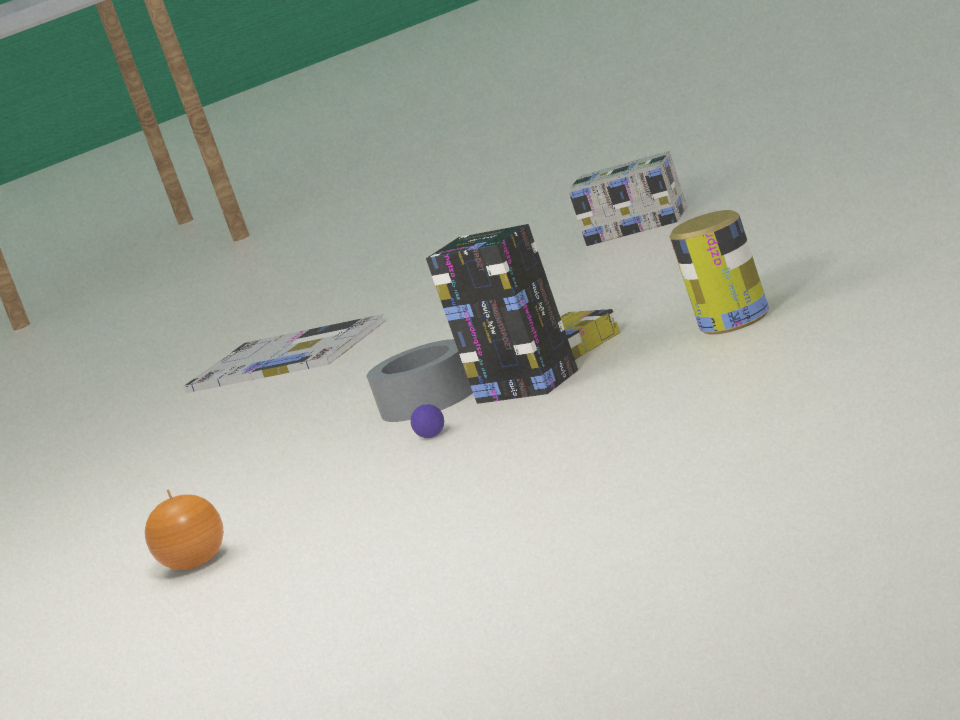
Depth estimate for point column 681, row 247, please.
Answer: 2.52 metres
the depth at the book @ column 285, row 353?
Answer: 3.08 metres
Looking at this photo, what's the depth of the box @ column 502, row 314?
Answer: 2.53 metres
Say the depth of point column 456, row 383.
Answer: 2.62 metres
